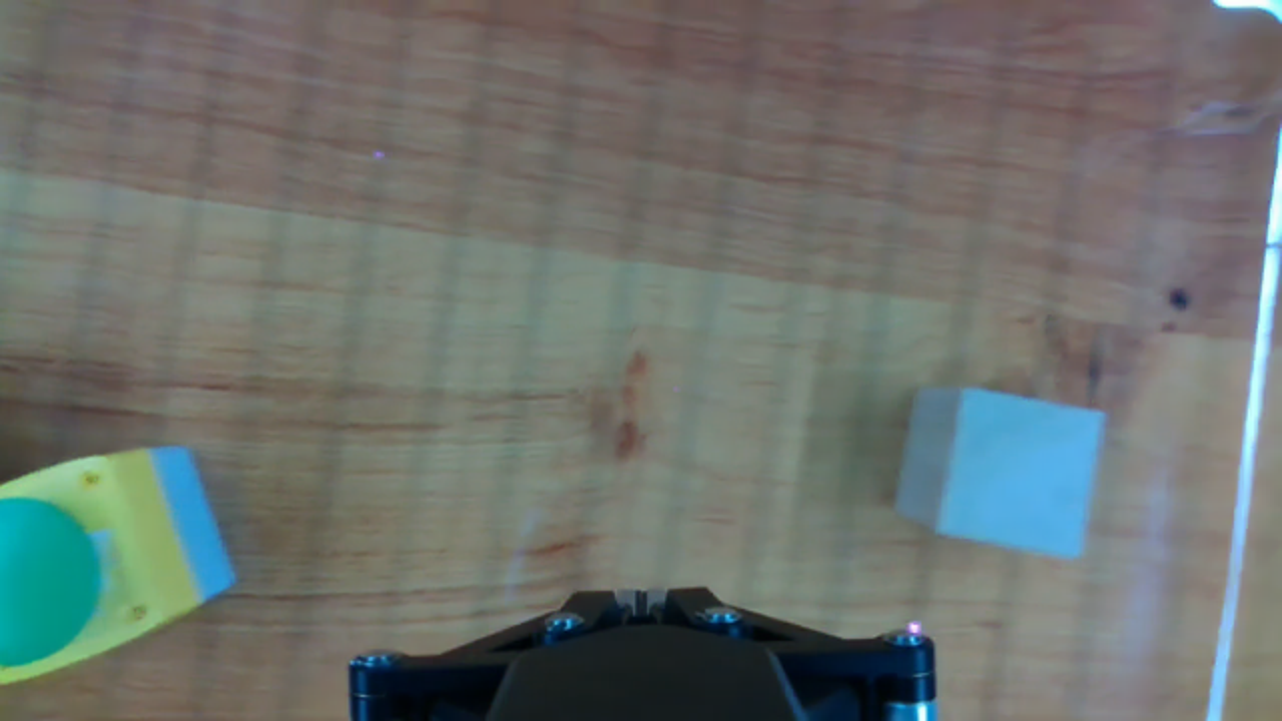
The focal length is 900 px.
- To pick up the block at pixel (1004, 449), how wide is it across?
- 7.9 cm
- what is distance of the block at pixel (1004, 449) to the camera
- 36.5 cm
